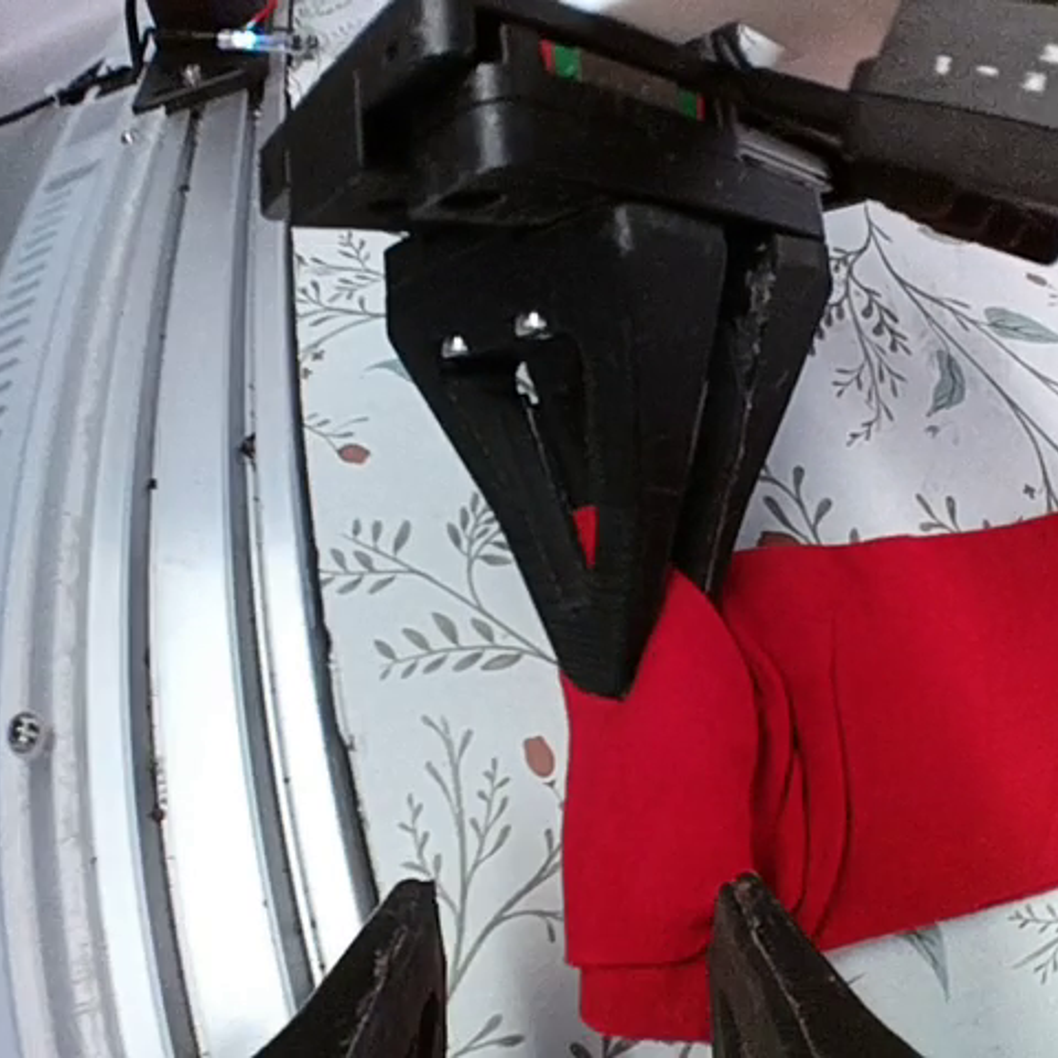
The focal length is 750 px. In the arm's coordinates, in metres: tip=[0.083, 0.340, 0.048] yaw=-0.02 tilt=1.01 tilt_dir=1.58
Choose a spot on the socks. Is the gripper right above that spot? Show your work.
Socks: at (918, 706)
Going straight down, the gripper lands at: (581, 912)
Error right in the picture ≈ 0.067 m
Error up in the picture ≈ 0.035 m
Picture right, in the arm's axes = (cos(yaw), sin(yaw)) = (cos(-0.02), sin(-0.02)) = (1.000, -0.020)
Picture up, in the arm's axes = (-sin(yaw), cos(yaw)) = (0.020, 1.000)
Move = error right × picture right + error up × picture up = 0.067 × (1.000, -0.020) + 0.035 × (0.020, 1.000) = (0.068, 0.034) m
Target = tip + move = (0.083, 0.340) + (0.068, 0.034) = (0.151, 0.374) m
Distance to move = √(0.068² + 0.034²) = 0.076 m
Lined up (within 0.02 m)? 0.076 ≥ 0.02, so no
